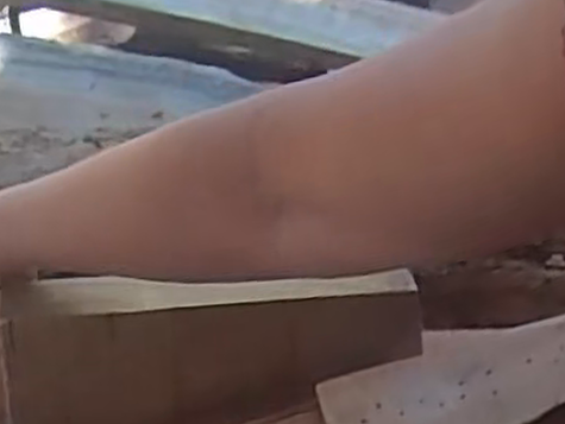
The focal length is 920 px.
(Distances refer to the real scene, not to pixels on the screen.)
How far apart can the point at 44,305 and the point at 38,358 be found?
0.030 m

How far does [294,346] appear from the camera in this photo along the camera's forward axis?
1.730 ft

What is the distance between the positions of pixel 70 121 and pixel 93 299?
1.126ft

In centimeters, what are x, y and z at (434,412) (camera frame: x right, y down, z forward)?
(8.5, 11.3, 51.0)

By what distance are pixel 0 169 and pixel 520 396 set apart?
1.334 ft

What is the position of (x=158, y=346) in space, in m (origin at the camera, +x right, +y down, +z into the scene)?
(-0.069, 0.075, 0.515)

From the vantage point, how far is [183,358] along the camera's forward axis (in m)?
0.521

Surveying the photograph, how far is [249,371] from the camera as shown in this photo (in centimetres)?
53.3

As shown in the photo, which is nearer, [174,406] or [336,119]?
[336,119]

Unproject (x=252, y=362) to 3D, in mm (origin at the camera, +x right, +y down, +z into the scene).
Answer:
(-17, 87, 530)

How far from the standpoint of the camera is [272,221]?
35.5cm

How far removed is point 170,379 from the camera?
527 mm

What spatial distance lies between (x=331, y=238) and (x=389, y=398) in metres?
0.210

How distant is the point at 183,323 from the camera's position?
50.9 centimetres

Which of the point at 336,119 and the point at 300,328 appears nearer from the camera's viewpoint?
the point at 336,119

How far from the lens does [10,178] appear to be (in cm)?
68.6

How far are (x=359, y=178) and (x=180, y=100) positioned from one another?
20.16 inches

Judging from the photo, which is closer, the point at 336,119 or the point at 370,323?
the point at 336,119

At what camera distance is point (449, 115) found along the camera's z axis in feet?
0.979

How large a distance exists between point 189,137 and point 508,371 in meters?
0.248

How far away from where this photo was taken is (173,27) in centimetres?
95.3
